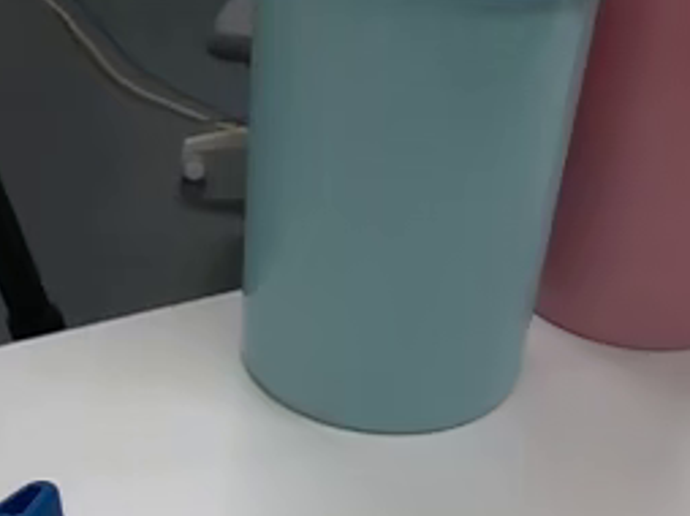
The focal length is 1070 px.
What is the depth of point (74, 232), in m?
2.185
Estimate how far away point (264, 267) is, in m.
0.447
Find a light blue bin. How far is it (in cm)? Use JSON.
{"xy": [408, 123], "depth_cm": 39.1}
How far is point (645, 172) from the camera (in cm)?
51.0
